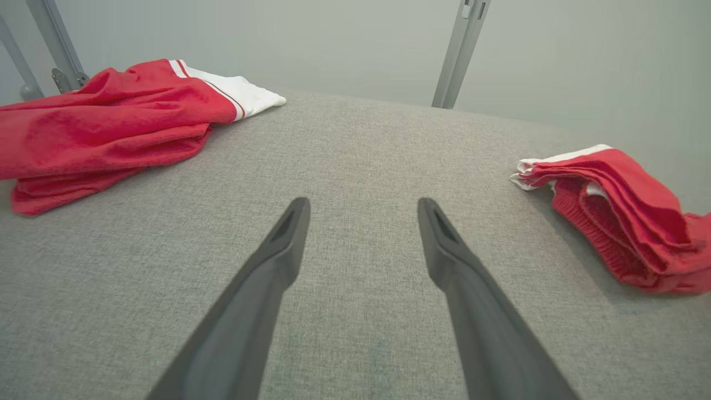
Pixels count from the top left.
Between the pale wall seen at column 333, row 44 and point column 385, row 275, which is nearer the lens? Should be point column 385, row 275.
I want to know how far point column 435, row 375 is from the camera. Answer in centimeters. It's about 14.8 cm away.
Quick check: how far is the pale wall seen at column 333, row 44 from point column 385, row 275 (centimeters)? Just about 63.9 cm.
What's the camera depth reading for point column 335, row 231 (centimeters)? It's roughly 20.7 cm from the lens.
